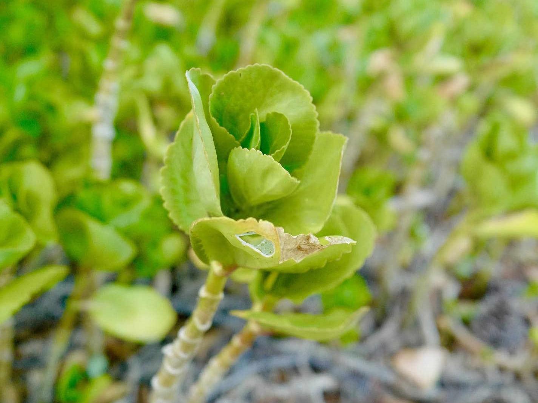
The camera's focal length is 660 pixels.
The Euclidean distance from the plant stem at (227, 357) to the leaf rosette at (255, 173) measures 10.6 cm.
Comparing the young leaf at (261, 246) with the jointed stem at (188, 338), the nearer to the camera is the young leaf.
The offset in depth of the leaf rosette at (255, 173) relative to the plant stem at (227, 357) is -7.1 cm.
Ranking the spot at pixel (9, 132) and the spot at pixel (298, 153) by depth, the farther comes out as the spot at pixel (9, 132).
